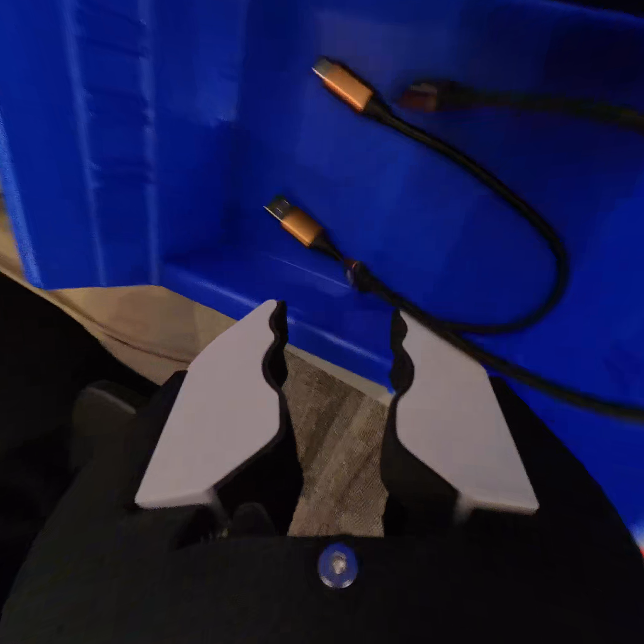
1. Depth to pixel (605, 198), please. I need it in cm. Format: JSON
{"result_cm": 13}
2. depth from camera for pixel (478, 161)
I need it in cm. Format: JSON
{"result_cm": 14}
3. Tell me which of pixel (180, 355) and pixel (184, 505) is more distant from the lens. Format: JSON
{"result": "pixel (180, 355)"}
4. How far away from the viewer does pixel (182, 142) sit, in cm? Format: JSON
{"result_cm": 16}
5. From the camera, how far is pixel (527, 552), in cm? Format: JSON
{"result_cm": 5}
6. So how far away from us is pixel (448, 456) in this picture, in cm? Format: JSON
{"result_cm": 7}
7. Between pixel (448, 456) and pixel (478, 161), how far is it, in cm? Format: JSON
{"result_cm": 13}
